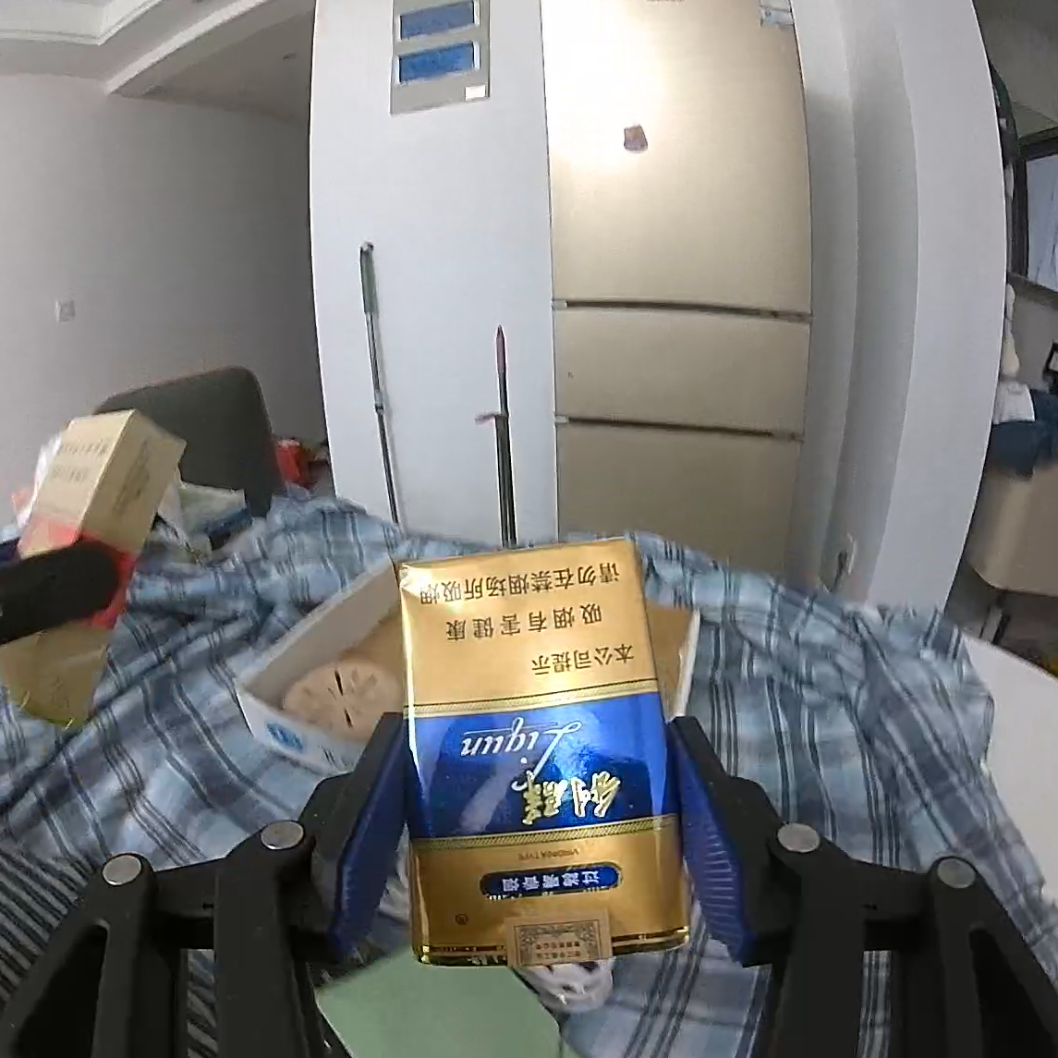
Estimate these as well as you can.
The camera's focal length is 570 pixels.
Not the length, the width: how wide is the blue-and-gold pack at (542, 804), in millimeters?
It measures about 49 millimeters.
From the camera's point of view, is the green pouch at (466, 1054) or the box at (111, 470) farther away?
The green pouch is further.
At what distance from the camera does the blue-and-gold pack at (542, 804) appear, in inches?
It's 4.0 inches away.
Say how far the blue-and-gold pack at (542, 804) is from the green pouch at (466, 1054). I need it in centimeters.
I get 13.9 centimeters.
